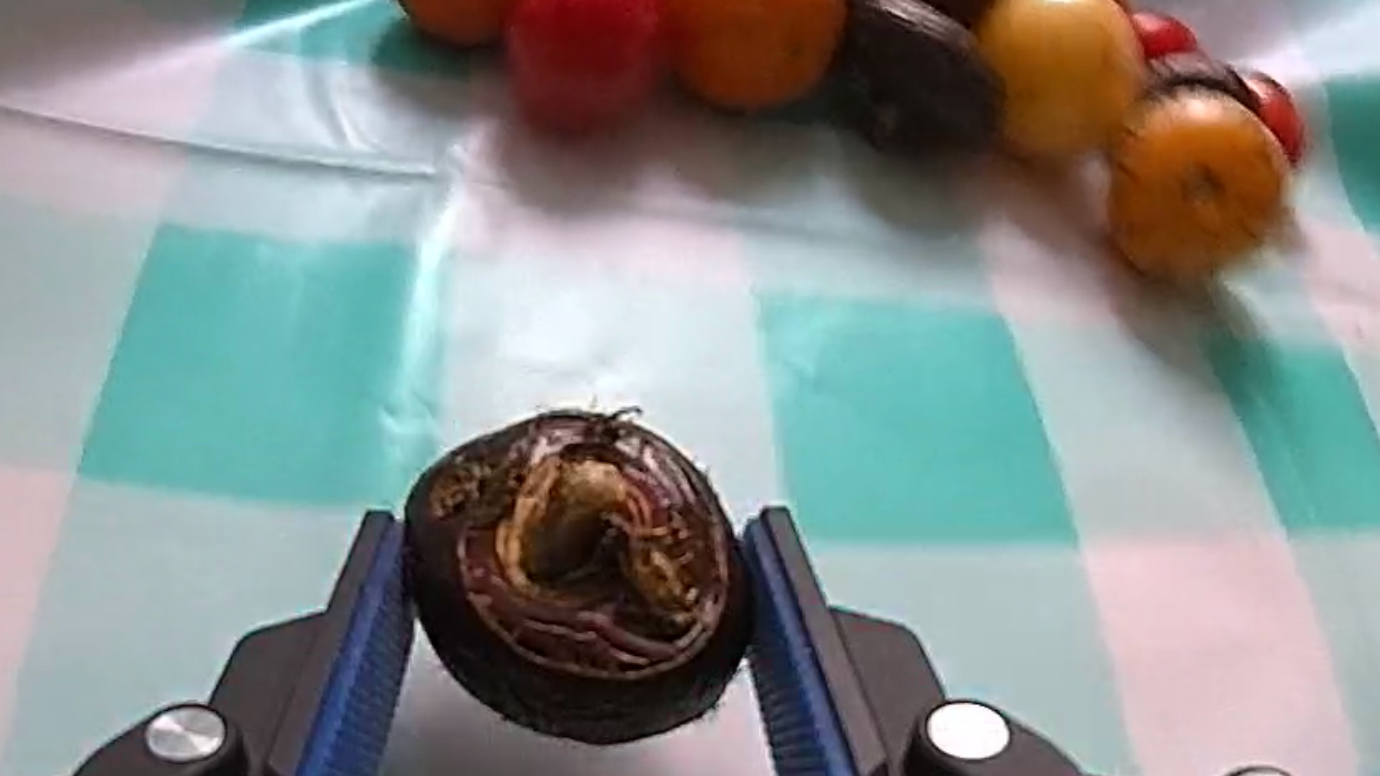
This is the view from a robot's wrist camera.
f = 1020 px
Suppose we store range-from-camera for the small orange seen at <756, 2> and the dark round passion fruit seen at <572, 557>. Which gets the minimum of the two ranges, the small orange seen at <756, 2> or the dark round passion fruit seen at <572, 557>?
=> the dark round passion fruit
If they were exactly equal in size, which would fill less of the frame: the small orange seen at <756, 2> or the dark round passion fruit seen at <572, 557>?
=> the small orange
